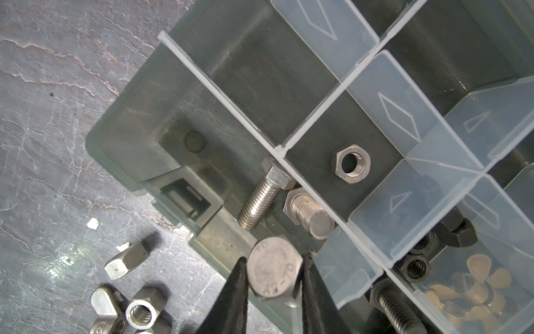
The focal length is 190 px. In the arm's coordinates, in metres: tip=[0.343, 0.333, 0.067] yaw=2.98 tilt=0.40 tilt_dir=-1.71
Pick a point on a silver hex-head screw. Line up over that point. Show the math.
Silver hex-head screw: at (274, 277)
Going straight down, the gripper lands at: (271, 269)
Gap right in the image ≈ 0.001 m
Gap up in the image ≈ 0.006 m, ignoring height (the point only appears below the landing spot because of the viewpoint)
Image right, in the arm's axes = (cos(yaw), sin(yaw)) = (cos(2.98), sin(2.98)) = (-0.987, 0.161)
Image up, in the arm's axes = (-sin(yaw), cos(yaw)) = (-0.161, -0.987)
Move = gap right × image right + gap up × image up = 0.001 × (-0.987, 0.161) + 0.006 × (-0.161, -0.987) = (-0.002, -0.006) m
Target = tip + move = (0.343, 0.333) + (-0.002, -0.006) = (0.341, 0.327) m
Length of the move = √((-0.002)² + (-0.006)²) = 0.006 m
Lined up already (within 0.02 m)? 0.006 < 0.02, so yes
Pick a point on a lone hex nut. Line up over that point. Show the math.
Lone hex nut: at (351, 166)
Going straight down, the gripper lands at: (271, 269)
Gap right in the image ≈ 0.059 m
Gap up in the image ≈ 0.043 m
Image right, in the arm's axes = (cos(yaw), sin(yaw)) = (cos(2.98), sin(2.98)) = (-0.987, 0.161)
Image up, in the arm's axes = (-sin(yaw), cos(yaw)) = (-0.161, -0.987)
Move = gap right × image right + gap up × image up = 0.059 × (-0.987, 0.161) + 0.043 × (-0.161, -0.987) = (-0.065, -0.033) m
Target = tip + move = (0.343, 0.333) + (-0.065, -0.033) = (0.278, 0.300) m
Length of the move = √((-0.065)² + (-0.033)²) = 0.073 m
Lined up already (within 0.02 m)? 0.073 ≥ 0.02, so no
